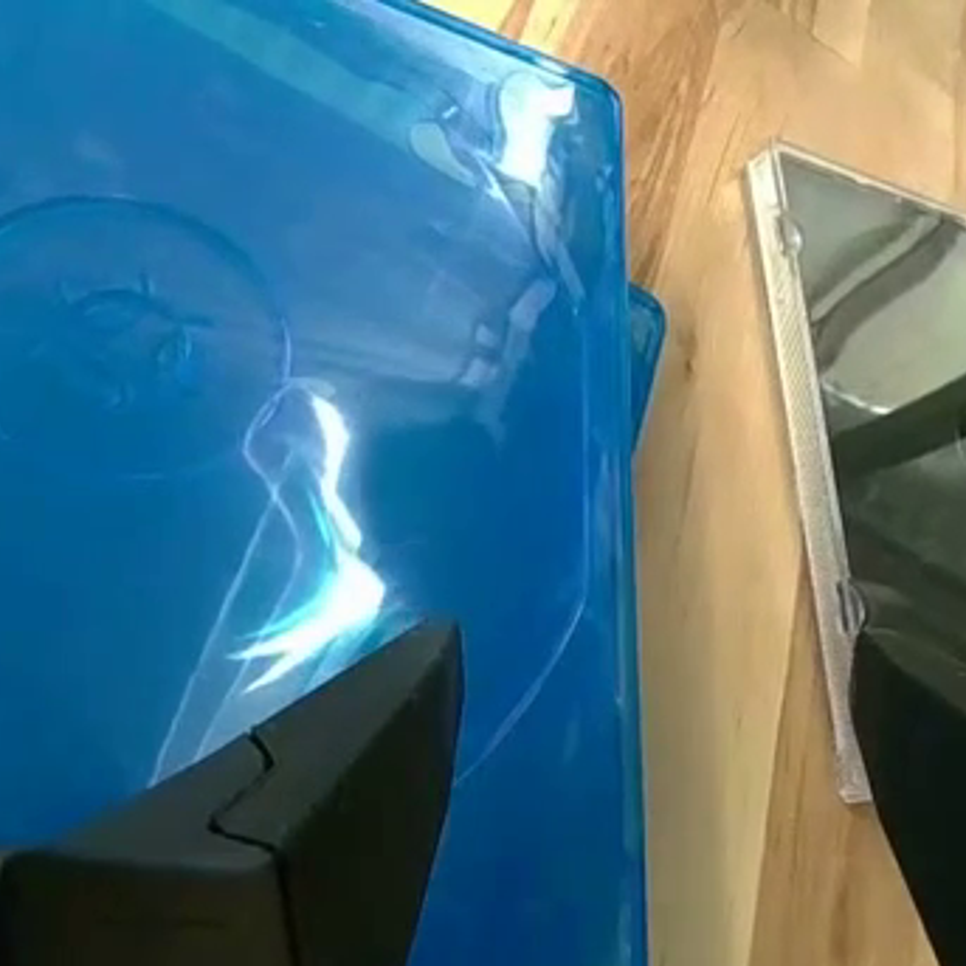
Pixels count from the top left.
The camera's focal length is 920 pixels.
Input: Need to align with the blue case at (x=156, y=291): what's my horizontal and vertical correction, in centimeters? Reply in plain English.
Output: The alignment correction needed for the blue case at (x=156, y=291) in the gripper's own frame is 7.2 cm left and 4.1 cm up.
Input: Camera-to-blue case at (x=156, y=291) range, in centimeters? Reply in plain English.
Output: The z-distance from the camera to the blue case at (x=156, y=291) is 12.9 cm.
